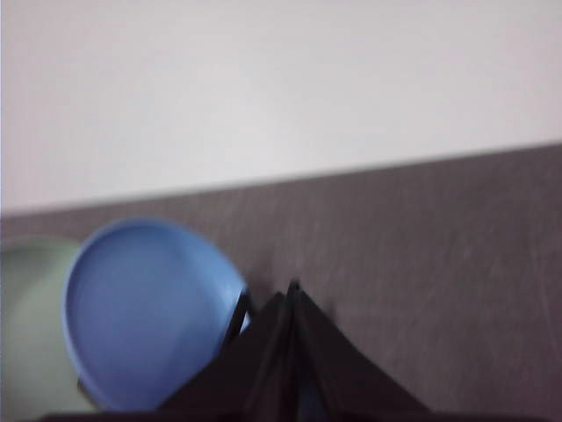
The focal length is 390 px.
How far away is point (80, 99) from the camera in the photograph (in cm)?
77.4

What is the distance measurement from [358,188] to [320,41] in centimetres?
25.0

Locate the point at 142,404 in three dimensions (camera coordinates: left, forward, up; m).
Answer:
(0.106, 0.289, -0.142)

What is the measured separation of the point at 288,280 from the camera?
51.0 centimetres

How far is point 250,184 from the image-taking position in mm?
795

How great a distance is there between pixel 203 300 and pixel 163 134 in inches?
18.78

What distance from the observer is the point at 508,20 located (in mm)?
590

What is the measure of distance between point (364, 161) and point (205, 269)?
1.400 ft

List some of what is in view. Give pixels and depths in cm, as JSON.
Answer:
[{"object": "blue plate", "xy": [150, 311], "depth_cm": 35.3}]

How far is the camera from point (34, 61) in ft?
2.451

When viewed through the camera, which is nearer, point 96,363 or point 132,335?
point 96,363

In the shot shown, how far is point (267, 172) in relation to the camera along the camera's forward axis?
31.12 inches

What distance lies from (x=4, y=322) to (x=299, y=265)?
1.067ft

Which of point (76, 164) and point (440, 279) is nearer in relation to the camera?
point (440, 279)

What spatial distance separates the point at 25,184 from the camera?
912 mm

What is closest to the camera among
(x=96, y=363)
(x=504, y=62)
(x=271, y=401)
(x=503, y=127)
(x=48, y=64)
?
(x=271, y=401)

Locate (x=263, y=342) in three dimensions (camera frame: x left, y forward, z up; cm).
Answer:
(0.5, 8.9, -3.0)

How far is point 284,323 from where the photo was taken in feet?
0.330
